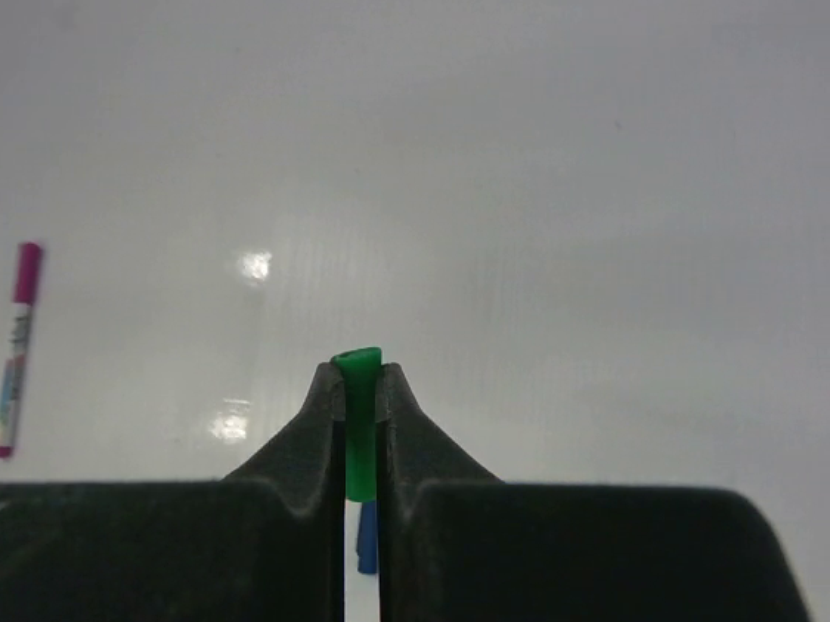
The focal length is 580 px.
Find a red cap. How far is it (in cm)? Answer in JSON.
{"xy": [30, 251], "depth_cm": 38.6}
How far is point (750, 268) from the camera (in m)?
0.242
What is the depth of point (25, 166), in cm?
41.7
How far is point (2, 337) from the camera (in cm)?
38.9
